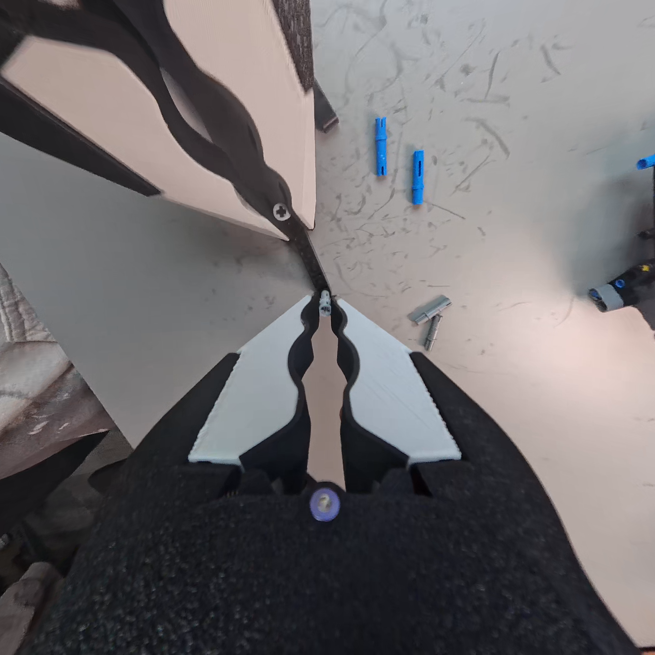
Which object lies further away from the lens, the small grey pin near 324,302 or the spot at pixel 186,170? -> the small grey pin near 324,302
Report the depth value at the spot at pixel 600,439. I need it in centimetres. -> approx. 20.7 cm
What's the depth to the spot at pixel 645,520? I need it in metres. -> approx. 0.244 m
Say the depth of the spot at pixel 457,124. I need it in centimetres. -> approx. 13.1 cm
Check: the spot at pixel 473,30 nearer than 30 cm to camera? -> yes
